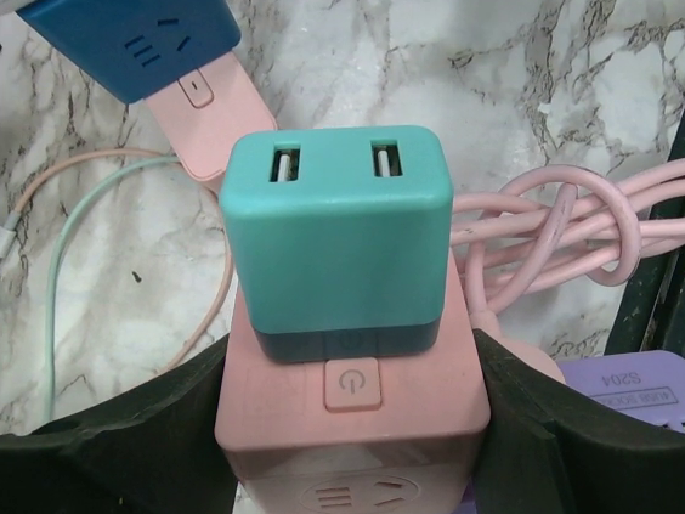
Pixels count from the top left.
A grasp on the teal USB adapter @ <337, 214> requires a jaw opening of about 3.8 centimetres.
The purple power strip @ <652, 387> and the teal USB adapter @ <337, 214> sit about 14.7 centimetres from each other.
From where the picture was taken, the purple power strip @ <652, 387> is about 16.9 centimetres away.
